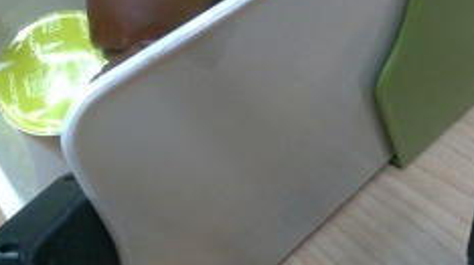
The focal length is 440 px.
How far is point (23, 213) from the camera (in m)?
0.070
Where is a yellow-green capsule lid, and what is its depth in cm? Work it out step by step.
Position in the image: (49, 63)
Endpoints: (11, 121), (82, 13)
Size in the image = sqrt((82 - 11)**2 + (121 - 13)**2) = 129 px
True size ~ 4.8 cm
Depth = focal length * true size / size in the image = 440 * 4.8 / 129 = 16.4 cm
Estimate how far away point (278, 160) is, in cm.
10.5
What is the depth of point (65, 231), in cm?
6.9
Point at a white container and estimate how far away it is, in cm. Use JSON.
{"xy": [225, 140], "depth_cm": 8.7}
